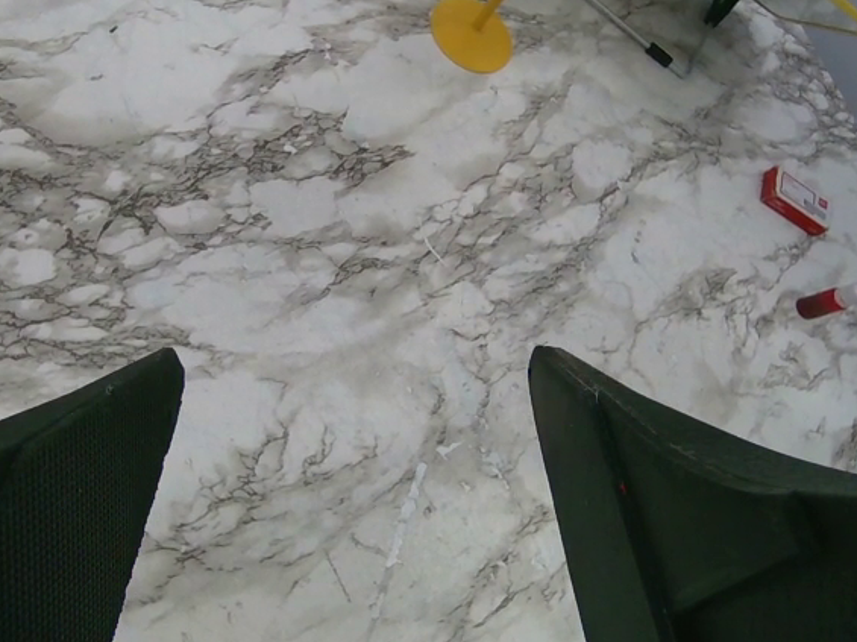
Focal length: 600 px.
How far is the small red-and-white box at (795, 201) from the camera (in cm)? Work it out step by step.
Physical size: about 7.4 cm
Edges: (764, 180), (828, 223)
Size in pixels = sqrt((828 - 764)^2 + (223 - 180)^2) = 77 px
Depth = focal length * physical size / size in pixels = 600 * 7.4 / 77 = 57.7 cm
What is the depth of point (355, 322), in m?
0.381
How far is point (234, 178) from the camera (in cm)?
38.3
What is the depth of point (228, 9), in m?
0.420
